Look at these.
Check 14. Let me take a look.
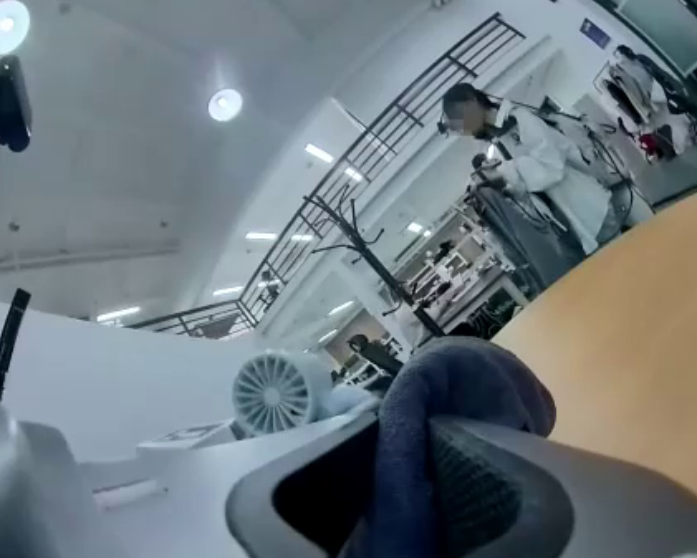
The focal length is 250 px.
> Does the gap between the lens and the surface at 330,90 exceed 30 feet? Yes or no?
No
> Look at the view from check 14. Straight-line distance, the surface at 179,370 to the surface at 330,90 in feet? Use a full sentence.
The surface at 179,370 and the surface at 330,90 are 15.1 feet apart.
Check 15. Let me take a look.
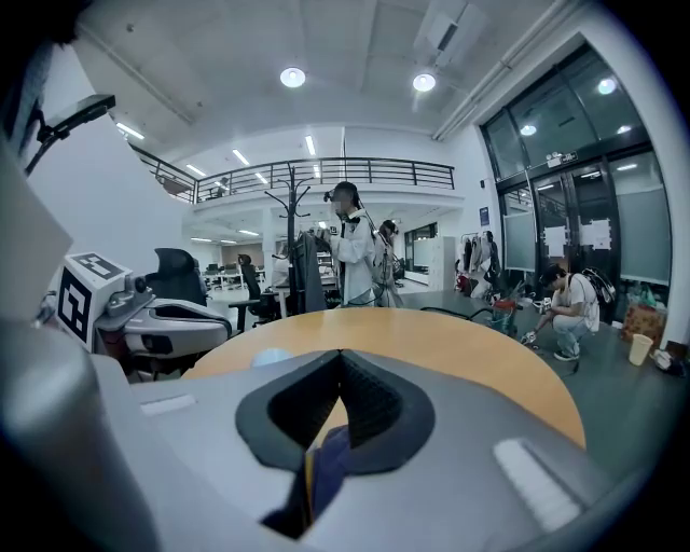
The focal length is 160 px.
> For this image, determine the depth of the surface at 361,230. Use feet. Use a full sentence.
The scene depth at the surface at 361,230 is 3.7 feet.
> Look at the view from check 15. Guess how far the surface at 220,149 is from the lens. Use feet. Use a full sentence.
The camera sees the surface at 220,149 at a depth of 11.5 feet.
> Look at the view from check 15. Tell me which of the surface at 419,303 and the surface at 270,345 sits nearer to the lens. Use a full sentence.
Weighing the surface at 419,303 against the surface at 270,345 for camera distance, the nearer is the surface at 270,345.
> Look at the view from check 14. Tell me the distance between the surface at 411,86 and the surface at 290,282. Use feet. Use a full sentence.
The surface at 411,86 and the surface at 290,282 are 12.5 feet apart.
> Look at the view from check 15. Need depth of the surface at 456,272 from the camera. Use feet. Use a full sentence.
The surface at 456,272 appears at a camera distance of 12.0 feet.
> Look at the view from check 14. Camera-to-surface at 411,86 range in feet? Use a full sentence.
Along the camera's viewing axis, the surface at 411,86 is 11.0 feet out.
